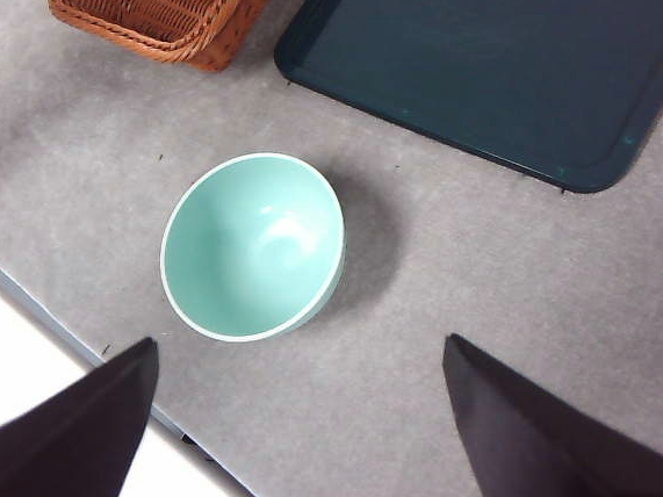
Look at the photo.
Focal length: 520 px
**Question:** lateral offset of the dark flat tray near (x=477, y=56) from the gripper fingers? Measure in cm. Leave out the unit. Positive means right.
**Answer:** 12.2

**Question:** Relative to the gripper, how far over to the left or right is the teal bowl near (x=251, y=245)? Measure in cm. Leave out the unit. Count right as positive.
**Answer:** -3.5

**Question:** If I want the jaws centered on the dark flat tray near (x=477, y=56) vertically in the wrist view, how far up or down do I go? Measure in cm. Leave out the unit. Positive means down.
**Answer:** -5.1

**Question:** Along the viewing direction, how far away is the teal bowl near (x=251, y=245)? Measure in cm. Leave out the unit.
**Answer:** 36.6

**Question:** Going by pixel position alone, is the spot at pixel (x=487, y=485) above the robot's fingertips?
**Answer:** No.

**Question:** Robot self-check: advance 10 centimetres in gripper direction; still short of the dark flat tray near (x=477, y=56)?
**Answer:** Yes.

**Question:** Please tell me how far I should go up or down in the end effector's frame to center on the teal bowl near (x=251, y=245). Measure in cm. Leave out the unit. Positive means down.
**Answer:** 7.2

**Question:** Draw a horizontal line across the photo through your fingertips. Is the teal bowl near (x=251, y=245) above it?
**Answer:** Yes.

